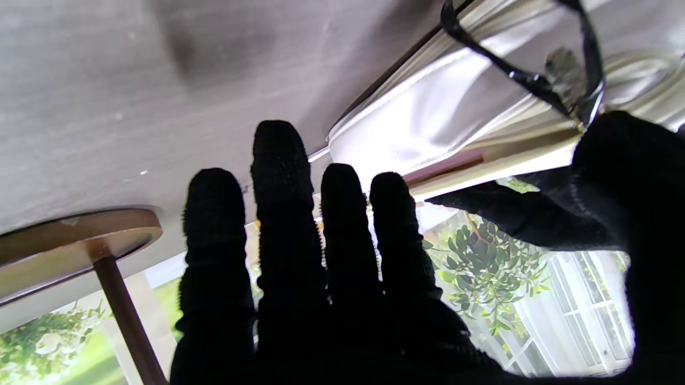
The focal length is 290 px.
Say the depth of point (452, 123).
16.2 cm
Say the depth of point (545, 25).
12.9 cm
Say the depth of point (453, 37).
14.4 cm
